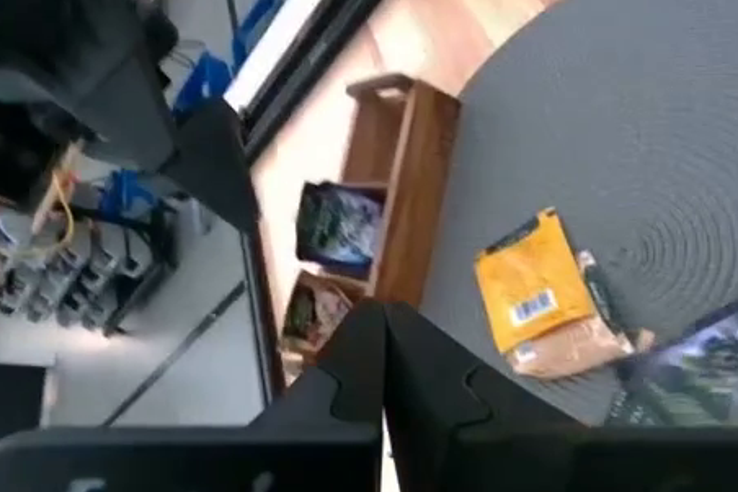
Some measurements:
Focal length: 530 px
### Would a small pan to the left move the yellow packet @ <528, 272> closer to the edge of the picture?
Yes

### Would the brown packet @ <582, 344> appear on the left or right if this photo were shown mirrored?
Left

